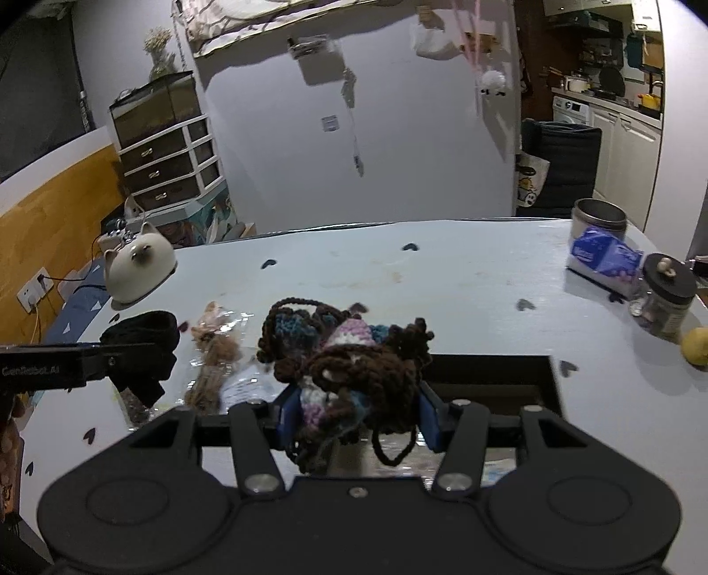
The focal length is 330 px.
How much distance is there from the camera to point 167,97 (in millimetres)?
815

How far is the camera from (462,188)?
3.803 feet

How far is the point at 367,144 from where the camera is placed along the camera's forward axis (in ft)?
3.61

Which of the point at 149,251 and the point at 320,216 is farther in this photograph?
the point at 320,216

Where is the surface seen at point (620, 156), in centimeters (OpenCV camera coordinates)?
(173.7, -101.4, 151.4)

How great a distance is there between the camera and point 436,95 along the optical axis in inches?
37.05

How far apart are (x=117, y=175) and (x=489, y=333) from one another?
5.405 ft

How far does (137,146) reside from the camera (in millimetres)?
897

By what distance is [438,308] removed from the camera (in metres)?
0.44

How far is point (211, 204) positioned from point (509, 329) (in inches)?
44.94

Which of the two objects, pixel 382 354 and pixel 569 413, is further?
pixel 569 413

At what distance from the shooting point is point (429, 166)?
1.12 m

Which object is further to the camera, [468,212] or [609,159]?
[609,159]

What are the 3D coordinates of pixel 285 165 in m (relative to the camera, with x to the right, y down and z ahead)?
(-0.298, -0.555, 1.180)

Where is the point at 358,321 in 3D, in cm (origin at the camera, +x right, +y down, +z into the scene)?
(-0.1, 0.6, 13.7)

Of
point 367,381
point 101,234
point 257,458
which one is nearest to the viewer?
point 257,458

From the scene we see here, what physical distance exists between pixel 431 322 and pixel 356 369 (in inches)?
12.78

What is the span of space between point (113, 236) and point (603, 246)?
5.015 feet

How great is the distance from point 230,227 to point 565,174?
55.76 inches

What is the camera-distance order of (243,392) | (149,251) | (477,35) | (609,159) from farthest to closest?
(609,159), (477,35), (149,251), (243,392)

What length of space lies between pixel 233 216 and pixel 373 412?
139.2 cm

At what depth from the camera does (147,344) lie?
17.0 cm

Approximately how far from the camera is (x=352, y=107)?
101.0cm
